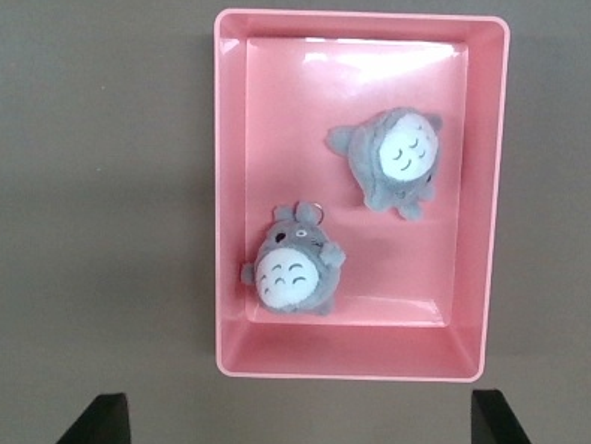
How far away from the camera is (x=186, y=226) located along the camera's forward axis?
2.013 feet

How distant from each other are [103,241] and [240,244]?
0.149m

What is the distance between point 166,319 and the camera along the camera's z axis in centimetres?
63.9

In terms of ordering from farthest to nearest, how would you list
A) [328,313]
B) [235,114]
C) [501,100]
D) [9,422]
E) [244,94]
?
[9,422], [328,313], [244,94], [235,114], [501,100]

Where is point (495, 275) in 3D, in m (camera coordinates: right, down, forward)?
(0.212, 0.057, 0.601)

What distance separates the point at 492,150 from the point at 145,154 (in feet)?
1.120

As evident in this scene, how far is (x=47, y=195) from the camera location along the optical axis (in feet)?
2.023

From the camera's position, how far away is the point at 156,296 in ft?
2.079

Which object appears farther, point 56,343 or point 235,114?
point 56,343

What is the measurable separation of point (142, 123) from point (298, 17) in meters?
0.210

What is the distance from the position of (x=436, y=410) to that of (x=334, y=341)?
0.153m

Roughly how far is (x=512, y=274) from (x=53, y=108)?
502mm

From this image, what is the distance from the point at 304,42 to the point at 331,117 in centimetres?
7.8

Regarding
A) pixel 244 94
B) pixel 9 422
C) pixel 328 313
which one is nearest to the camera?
pixel 244 94

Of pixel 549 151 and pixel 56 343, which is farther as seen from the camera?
pixel 56 343

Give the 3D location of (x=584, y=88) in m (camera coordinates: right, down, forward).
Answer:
(0.288, -0.133, 0.550)

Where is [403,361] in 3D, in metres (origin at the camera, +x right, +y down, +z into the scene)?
(0.103, 0.132, 0.550)

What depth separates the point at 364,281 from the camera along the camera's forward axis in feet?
2.009

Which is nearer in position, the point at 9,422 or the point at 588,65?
the point at 588,65

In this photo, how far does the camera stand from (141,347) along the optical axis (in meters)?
0.648

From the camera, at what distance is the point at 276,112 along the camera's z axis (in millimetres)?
579

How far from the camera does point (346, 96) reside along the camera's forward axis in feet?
1.868

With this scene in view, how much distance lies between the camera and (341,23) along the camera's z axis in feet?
1.609
